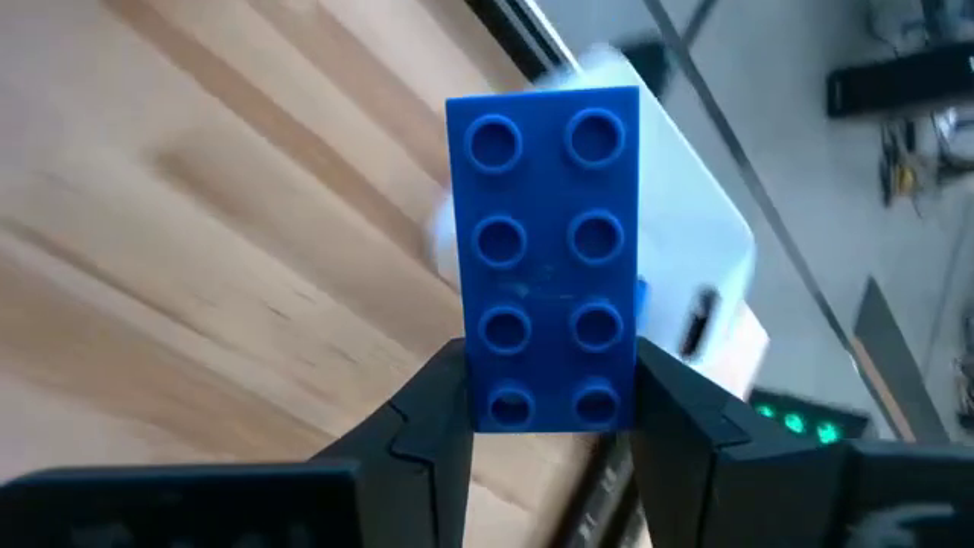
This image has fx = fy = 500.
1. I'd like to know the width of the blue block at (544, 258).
approx. 31 millimetres
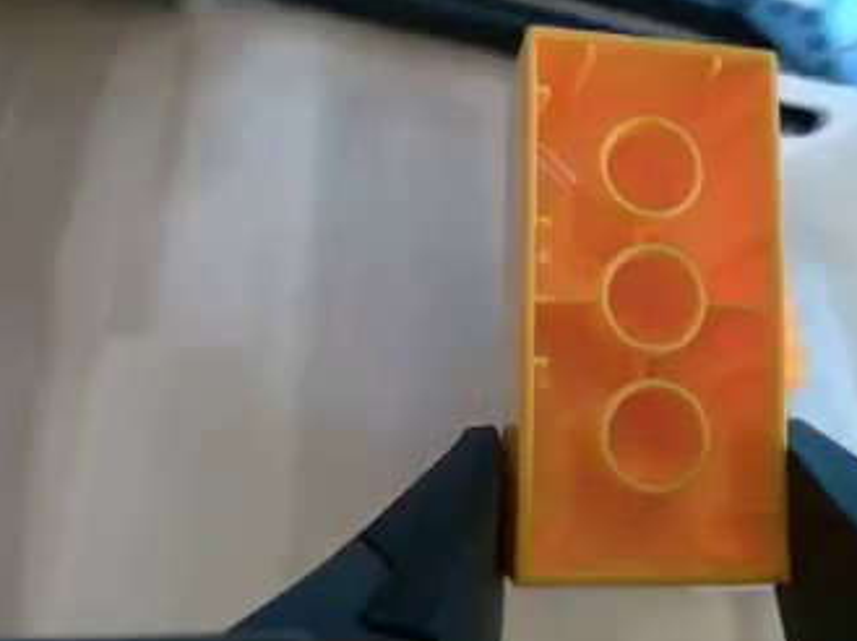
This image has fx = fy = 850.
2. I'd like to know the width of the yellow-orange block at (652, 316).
approx. 31 millimetres
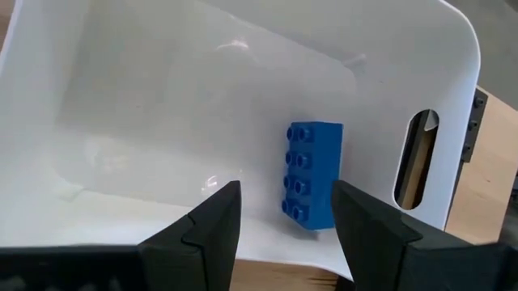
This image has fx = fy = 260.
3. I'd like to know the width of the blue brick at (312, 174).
approx. 36 millimetres
